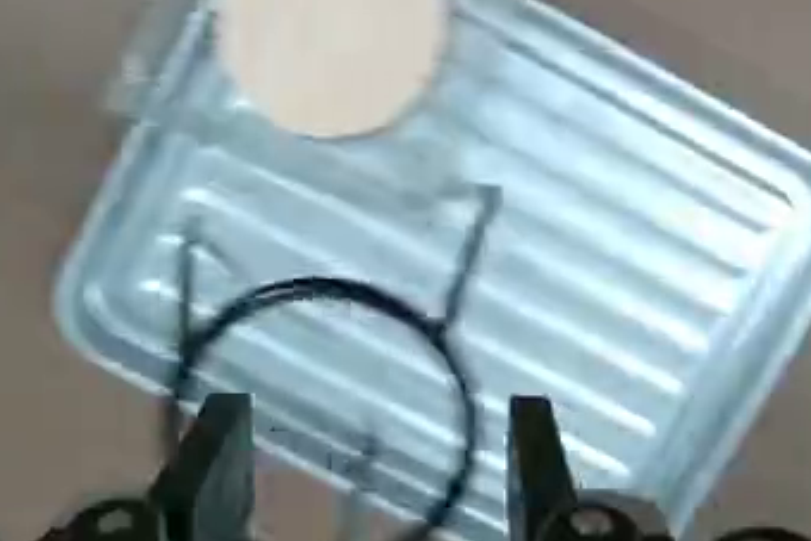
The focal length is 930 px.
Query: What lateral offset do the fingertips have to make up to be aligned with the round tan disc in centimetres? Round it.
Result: 3 centimetres to the left
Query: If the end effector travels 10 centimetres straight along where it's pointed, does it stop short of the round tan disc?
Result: Yes
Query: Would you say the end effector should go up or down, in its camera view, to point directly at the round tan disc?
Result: Up
